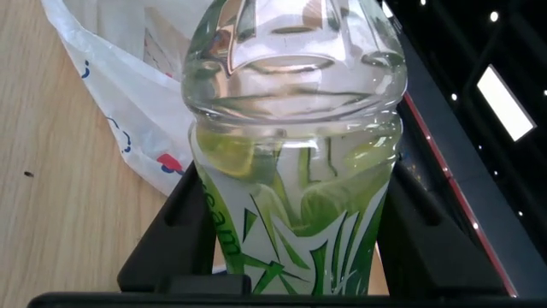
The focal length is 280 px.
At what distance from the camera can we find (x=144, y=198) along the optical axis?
0.223m

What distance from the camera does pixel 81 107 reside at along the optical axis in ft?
0.653

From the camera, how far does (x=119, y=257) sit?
0.601 feet

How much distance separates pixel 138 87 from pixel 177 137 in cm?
4.2

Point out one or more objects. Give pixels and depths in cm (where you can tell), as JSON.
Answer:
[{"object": "bag", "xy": [112, 94], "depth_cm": 17.7}, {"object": "bottle", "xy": [294, 171]}]

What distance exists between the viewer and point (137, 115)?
0.187 m

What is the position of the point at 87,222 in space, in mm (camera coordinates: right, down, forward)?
(-114, 43, 172)

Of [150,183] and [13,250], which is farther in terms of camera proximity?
[150,183]

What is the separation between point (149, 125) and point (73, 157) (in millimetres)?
51

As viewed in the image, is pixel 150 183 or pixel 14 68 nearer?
pixel 14 68

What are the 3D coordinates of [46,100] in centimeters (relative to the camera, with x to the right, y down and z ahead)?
(-14.4, -3.4, 17.8)

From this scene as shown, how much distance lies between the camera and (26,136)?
0.522 ft

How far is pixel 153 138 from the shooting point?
19.8 centimetres

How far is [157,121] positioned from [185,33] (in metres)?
0.223

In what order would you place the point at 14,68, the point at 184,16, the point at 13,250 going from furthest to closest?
the point at 184,16 → the point at 14,68 → the point at 13,250

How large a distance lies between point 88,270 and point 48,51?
0.149 meters

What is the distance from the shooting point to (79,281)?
15.6 centimetres

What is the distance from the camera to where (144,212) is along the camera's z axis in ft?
0.715
